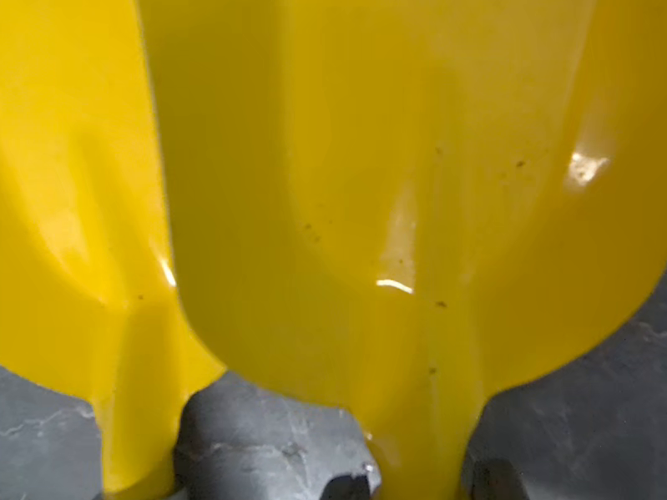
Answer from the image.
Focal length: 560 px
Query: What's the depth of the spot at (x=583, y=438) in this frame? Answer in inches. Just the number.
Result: 3.9
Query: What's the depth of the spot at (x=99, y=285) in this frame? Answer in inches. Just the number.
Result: 4.9
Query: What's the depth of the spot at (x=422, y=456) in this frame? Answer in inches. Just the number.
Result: 3.2
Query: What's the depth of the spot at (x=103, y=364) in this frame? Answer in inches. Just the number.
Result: 4.9
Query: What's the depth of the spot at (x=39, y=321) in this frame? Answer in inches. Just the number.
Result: 5.0
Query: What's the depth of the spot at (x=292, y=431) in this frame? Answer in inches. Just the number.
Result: 4.7
